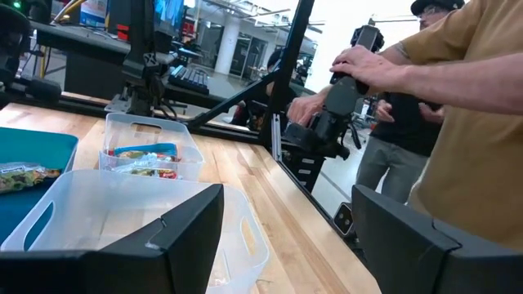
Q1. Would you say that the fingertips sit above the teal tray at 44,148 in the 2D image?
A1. no

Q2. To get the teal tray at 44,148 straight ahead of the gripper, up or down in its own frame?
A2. down

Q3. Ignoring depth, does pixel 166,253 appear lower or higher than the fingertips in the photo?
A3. lower

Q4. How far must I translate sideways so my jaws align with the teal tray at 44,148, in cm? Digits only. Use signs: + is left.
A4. 32.2

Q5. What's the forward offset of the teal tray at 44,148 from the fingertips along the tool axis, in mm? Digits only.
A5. 252

